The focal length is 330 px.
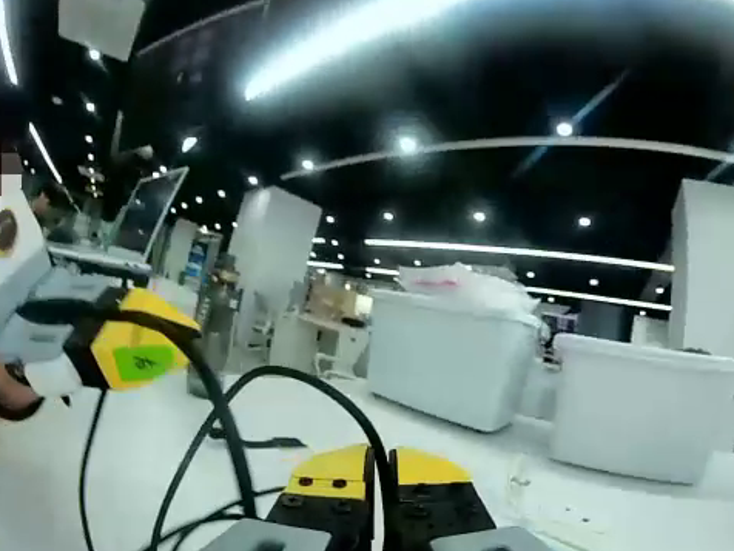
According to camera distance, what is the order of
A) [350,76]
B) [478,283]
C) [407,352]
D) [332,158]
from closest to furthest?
[478,283], [407,352], [350,76], [332,158]

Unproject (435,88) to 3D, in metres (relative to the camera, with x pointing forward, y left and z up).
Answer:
(2.569, -0.590, 1.707)

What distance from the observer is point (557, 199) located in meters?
3.579

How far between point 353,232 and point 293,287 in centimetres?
185.2

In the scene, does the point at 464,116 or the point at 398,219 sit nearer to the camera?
the point at 464,116

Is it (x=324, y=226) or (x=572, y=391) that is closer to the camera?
(x=572, y=391)

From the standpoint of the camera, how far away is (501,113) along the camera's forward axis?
2.567 m

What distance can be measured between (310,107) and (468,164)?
195.3cm

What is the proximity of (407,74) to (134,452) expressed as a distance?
305.8 cm

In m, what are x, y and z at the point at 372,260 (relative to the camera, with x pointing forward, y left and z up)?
(5.733, -0.095, 0.272)

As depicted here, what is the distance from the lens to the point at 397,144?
3543 millimetres

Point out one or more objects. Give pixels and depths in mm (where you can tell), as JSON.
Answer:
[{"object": "white desktop", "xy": [20, 505]}, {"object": "black cable", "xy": [224, 415]}, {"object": "thin dark strap", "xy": [273, 442], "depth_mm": 398}]

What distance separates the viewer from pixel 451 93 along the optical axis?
8.405ft

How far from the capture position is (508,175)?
11.601 ft

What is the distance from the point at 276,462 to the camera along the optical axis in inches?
13.60

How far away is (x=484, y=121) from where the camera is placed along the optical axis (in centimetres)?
275.0

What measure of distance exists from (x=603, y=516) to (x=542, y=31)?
261.3 cm

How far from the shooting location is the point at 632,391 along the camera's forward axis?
0.387 m
